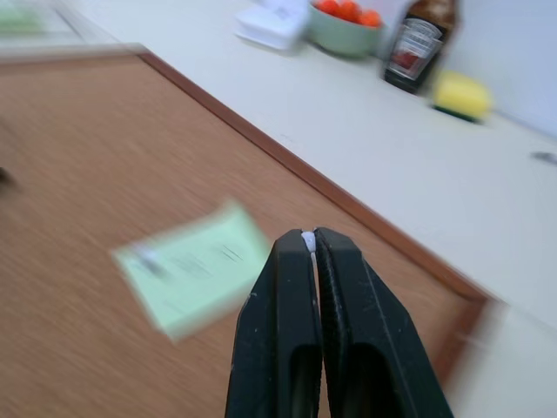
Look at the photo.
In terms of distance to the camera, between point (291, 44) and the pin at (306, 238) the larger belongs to point (291, 44).
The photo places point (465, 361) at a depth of 16.6 centimeters.
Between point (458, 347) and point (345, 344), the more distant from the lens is point (458, 347).
